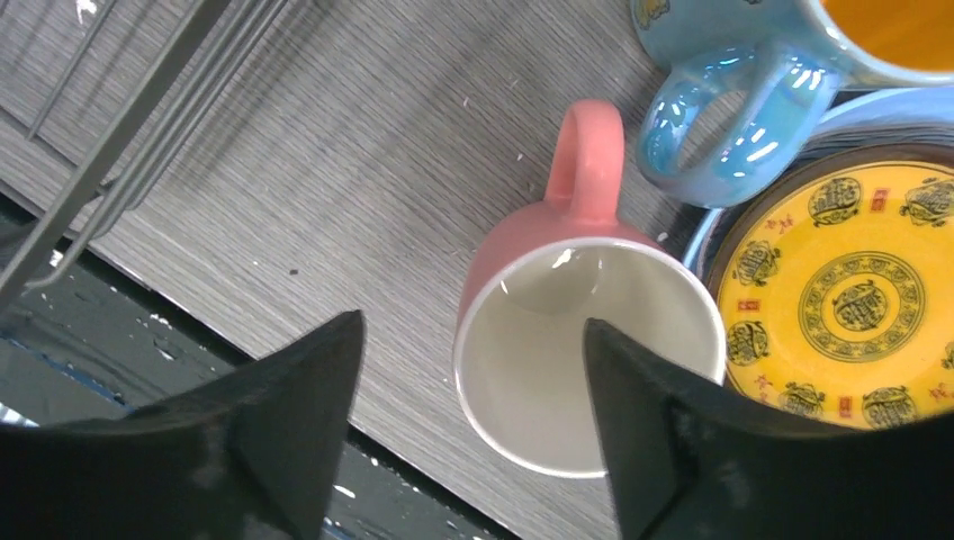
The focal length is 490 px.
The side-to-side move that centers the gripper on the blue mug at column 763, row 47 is 76 mm to the right.
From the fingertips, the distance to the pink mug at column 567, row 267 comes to 106 mm.
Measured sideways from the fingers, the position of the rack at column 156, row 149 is 148 mm to the left.
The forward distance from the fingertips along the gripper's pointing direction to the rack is 105 mm.
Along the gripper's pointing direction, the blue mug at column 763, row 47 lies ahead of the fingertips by 42 mm.
